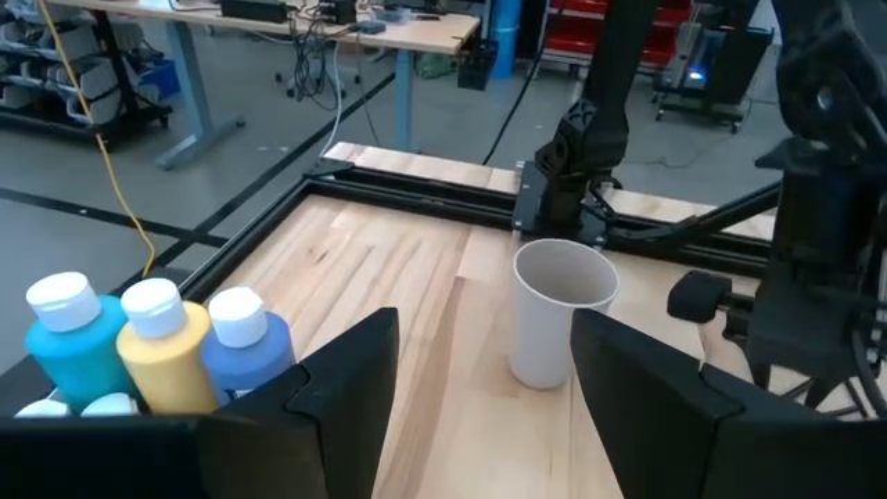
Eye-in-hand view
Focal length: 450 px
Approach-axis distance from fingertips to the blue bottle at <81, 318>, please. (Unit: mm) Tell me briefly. 124 mm ahead.
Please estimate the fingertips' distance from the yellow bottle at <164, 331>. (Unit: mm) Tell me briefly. 220 mm.
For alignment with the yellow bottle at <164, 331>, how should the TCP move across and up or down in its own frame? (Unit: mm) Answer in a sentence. To line the gripper up with the yellow bottle at <164, 331> in its own frame, it should move 169 mm to the left and 71 mm down.
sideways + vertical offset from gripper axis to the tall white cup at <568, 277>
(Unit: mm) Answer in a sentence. It's 97 mm to the right and 101 mm down.
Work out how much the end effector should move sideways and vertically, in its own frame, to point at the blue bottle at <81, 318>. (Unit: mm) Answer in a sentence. The alignment correction needed for the blue bottle at <81, 318> in gripper coordinates is 216 mm to the left and 64 mm down.
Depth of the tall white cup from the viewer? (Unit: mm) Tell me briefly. 398 mm, roughly.
